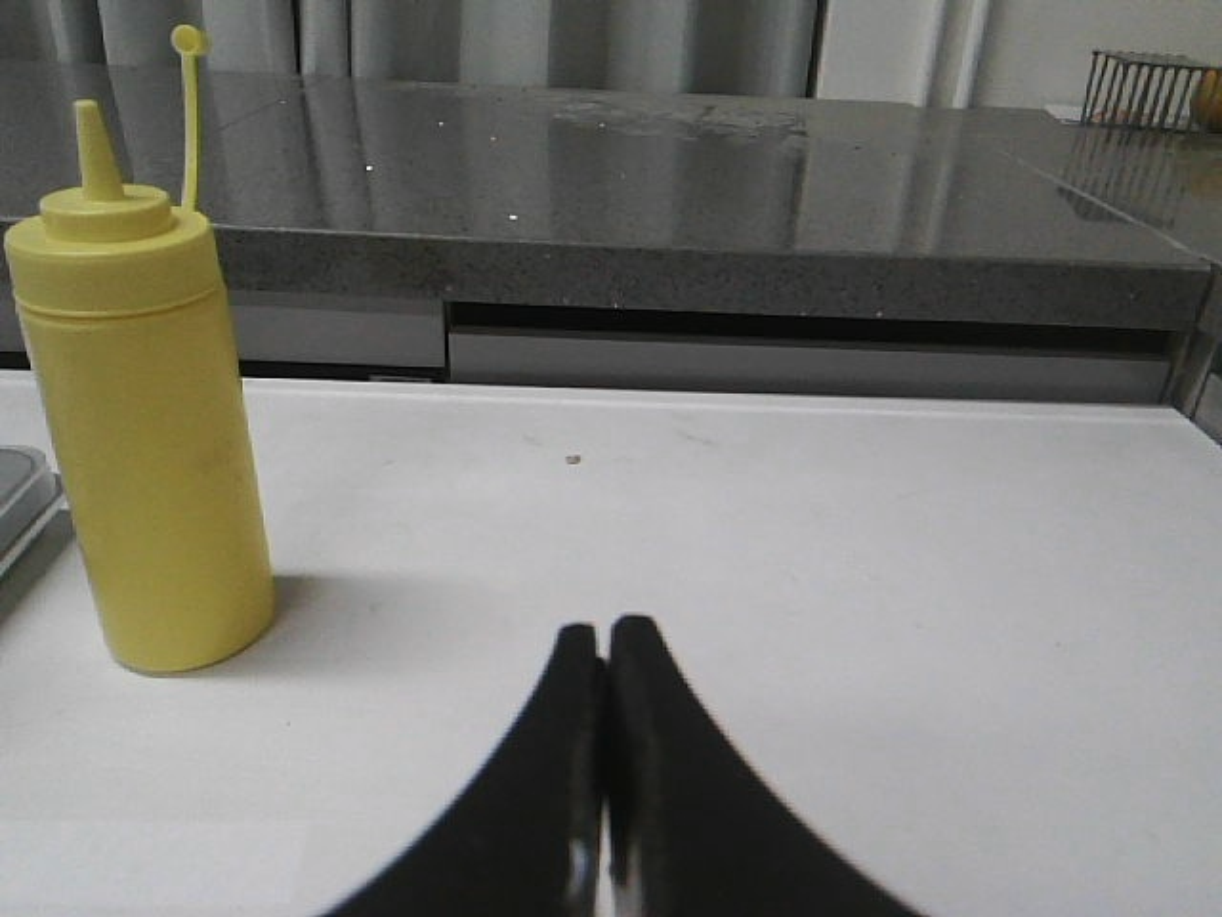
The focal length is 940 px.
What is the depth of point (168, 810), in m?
0.301
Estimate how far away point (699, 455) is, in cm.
52.3
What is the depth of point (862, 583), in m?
0.422
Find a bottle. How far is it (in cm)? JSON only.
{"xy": [121, 297], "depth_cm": 28.5}
